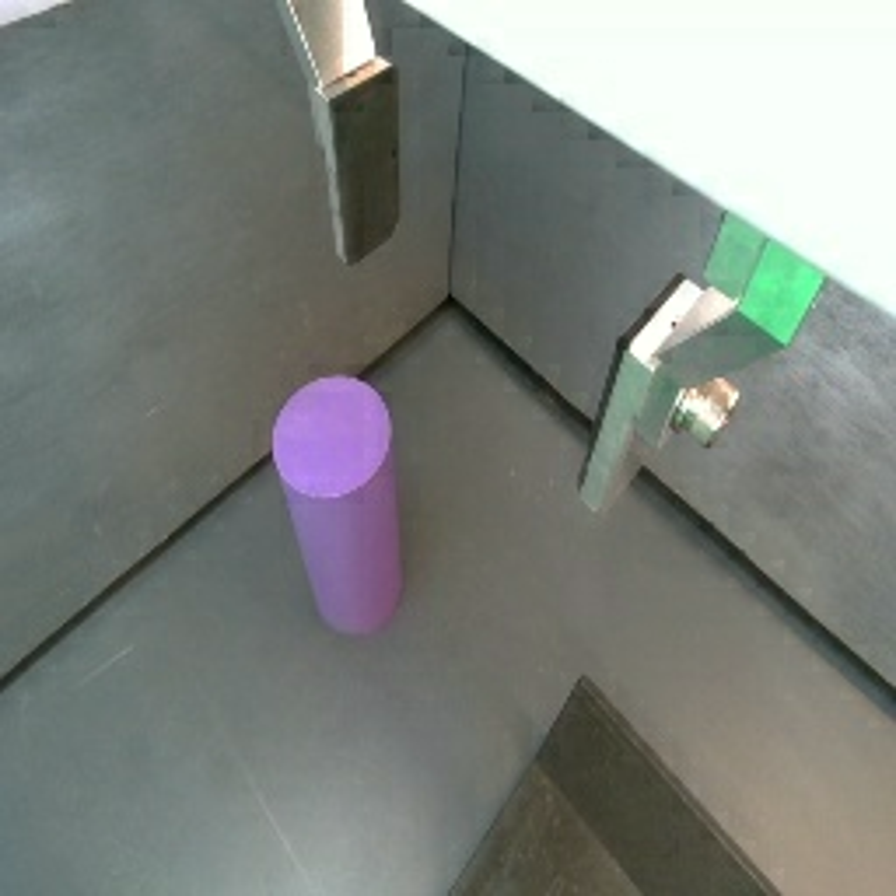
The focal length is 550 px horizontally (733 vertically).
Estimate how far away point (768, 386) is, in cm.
30.4
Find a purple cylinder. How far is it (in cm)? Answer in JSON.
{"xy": [334, 435], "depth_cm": 23.0}
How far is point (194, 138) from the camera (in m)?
0.314
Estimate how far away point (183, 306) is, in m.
0.314
